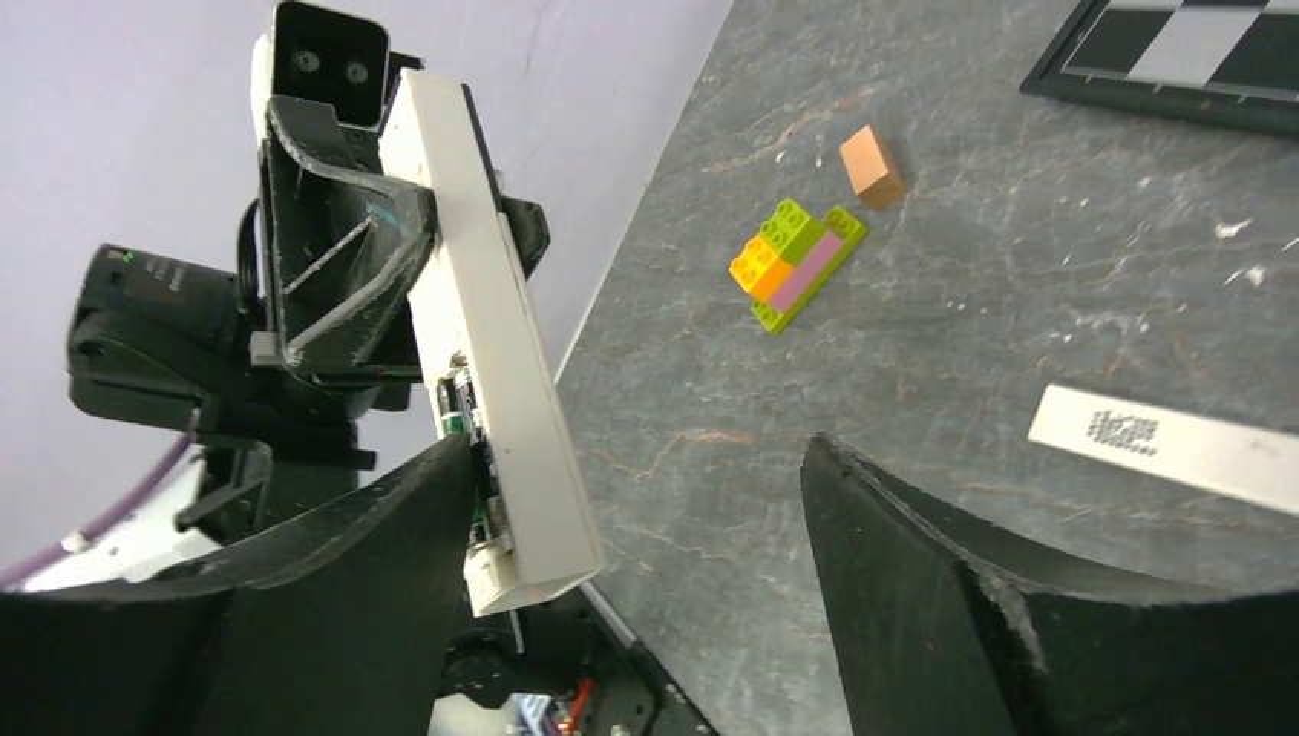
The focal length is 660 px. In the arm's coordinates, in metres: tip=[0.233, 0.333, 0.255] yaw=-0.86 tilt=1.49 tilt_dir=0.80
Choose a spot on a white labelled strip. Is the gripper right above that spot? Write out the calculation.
White labelled strip: at (1229, 459)
Going straight down, the gripper lands at: (1055, 606)
Error right in the image: about 0.080 m
Error up in the image: about 0.042 m
Image right, in the arm's axes = (cos(yaw), sin(yaw)) = (cos(-0.86), sin(-0.86)) = (0.652, -0.758)
Image up, in the arm's axes = (-sin(yaw), cos(yaw)) = (0.758, 0.652)
Move = error right * image right + error up * image up = 0.080 * (0.652, -0.758) + 0.042 * (0.758, 0.652) = (0.084, -0.033) m
Goal = tip + move = (0.233, 0.333) + (0.084, -0.033) = (0.317, 0.300) m
Distance to move = sqrt(0.084^2 + (-0.033)^2) = 0.090 m
Lined up (within 0.02 m)? 0.090 >= 0.02, so no
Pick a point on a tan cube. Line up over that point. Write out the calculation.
Tan cube: at (867, 160)
Going straight down, the gripper lands at: (1055, 606)
Error right in the image: about -0.018 m
Error up in the image: about 0.279 m
Image right, in the arm's axes = (cos(yaw), sin(yaw)) = (cos(-0.86), sin(-0.86)) = (0.652, -0.758)
Image up, in the arm's axes = (-sin(yaw), cos(yaw)) = (0.758, 0.652)
Move = error right * image right + error up * image up = -0.018 * (0.652, -0.758) + 0.279 * (0.758, 0.652) = (0.200, 0.196) m
Goal = tip + move = (0.233, 0.333) + (0.200, 0.196) = (0.433, 0.529) m
Distance to move = sqrt(0.200^2 + 0.196^2) = 0.280 m
Lined up before moving (within 0.02 m)? 0.280 >= 0.02, so no
